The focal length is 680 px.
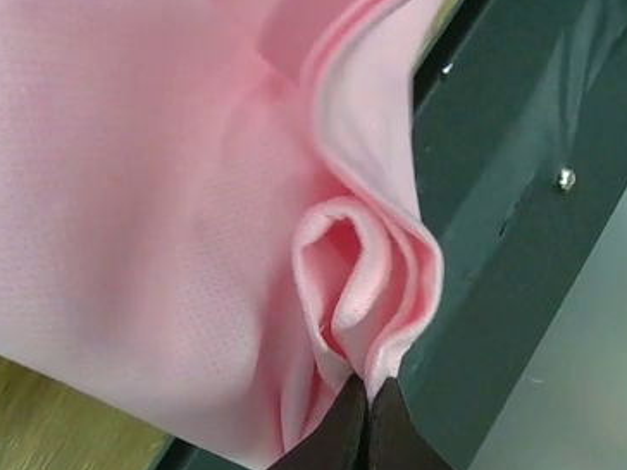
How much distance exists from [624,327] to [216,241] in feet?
0.82

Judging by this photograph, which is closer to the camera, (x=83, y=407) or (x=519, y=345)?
(x=83, y=407)

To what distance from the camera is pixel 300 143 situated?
0.15 m

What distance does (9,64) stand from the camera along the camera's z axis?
0.417 ft

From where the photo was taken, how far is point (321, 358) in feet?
0.45

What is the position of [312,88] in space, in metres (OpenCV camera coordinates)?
(0.000, -0.030, 0.146)

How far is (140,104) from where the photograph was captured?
0.14 meters

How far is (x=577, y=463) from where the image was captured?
0.33 m

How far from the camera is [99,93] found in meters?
0.14

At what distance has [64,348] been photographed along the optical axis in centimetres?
14.3

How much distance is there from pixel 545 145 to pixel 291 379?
0.15m

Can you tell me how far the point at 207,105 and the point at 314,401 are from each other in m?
0.07

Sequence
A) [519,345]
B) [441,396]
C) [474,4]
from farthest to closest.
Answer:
[519,345] → [441,396] → [474,4]

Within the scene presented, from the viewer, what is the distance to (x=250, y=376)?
0.521 ft

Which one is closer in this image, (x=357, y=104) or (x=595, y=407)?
(x=357, y=104)

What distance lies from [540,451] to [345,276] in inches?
8.31

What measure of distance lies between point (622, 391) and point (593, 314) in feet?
0.23

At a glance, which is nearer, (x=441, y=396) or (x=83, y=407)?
(x=83, y=407)

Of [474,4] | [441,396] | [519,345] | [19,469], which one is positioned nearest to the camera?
[19,469]

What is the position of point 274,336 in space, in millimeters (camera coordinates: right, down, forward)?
(-9, 24, 158)

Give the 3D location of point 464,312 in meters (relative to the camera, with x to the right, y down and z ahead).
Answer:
(0.056, 0.029, 0.244)

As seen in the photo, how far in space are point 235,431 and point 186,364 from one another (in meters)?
0.02

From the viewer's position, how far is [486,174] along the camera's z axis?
236 mm
